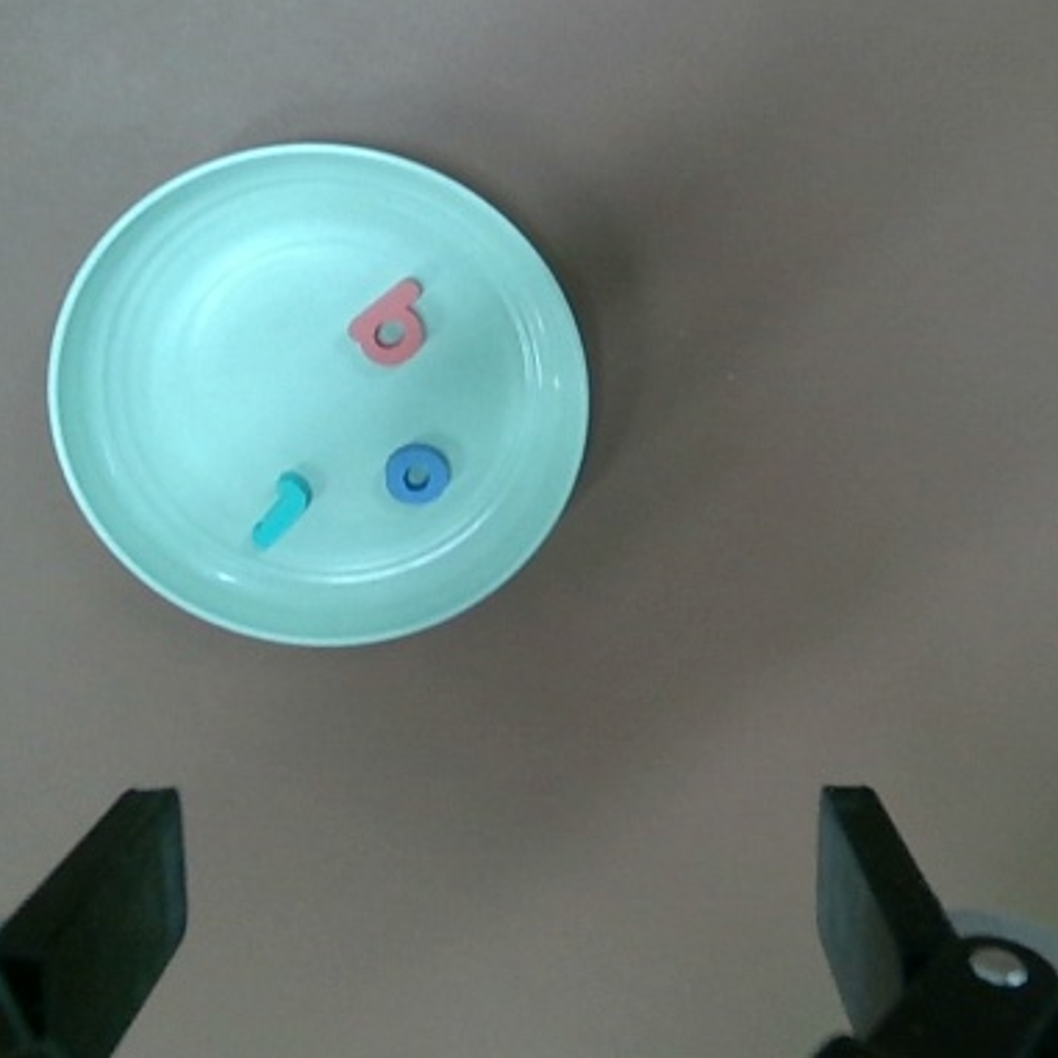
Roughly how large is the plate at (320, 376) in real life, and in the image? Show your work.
Actual size: about 19.7 cm
Edges: (48, 395), (587, 395)
Apparent size = 587 - 48 = 539 px
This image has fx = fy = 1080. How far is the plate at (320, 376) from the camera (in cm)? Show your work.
Distance from the camera = focal length * actual size / apparent size = 1080 * 19.7 / 539 = 39.5 cm
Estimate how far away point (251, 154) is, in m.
0.37
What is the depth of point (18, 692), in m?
0.45
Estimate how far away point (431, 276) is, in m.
0.41
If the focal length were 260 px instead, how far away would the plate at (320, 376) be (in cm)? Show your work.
Distance from the camera = focal length * actual size / apparent size = 260 * 19.7 / 539 = 9.5 cm
